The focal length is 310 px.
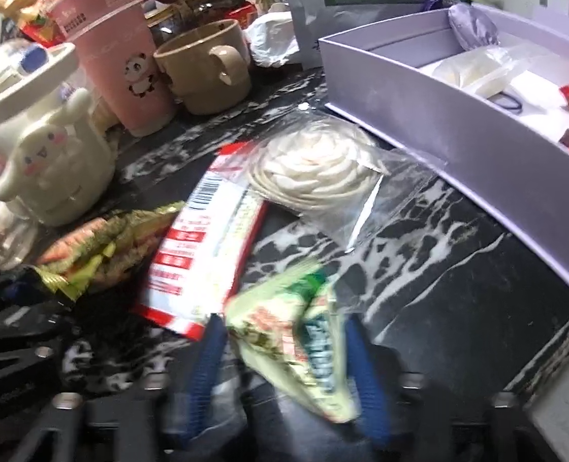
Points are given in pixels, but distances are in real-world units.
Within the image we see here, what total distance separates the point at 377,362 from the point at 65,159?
22.1 centimetres

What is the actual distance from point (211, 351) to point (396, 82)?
15.9 cm

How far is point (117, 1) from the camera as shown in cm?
18.6

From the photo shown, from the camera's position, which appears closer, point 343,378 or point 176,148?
point 343,378

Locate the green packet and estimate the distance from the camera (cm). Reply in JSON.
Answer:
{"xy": [297, 338], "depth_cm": 10.8}

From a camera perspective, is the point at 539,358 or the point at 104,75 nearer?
the point at 539,358

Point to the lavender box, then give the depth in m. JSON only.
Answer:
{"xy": [470, 139], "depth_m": 0.129}

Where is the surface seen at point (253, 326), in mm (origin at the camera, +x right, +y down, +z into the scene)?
(-12, 36, 114)

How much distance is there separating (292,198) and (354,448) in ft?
0.40

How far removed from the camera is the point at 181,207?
0.609ft

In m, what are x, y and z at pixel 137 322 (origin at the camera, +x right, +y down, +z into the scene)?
(-0.080, 0.049, 0.152)

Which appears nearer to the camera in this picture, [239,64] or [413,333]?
[413,333]

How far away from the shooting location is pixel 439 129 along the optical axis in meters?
0.14

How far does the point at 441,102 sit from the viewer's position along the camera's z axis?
132 millimetres

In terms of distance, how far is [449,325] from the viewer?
0.12 meters

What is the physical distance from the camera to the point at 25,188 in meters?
0.17

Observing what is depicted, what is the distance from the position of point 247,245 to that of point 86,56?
0.23 metres

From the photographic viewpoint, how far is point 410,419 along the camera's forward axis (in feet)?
0.20

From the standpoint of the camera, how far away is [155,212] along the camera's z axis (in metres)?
0.17
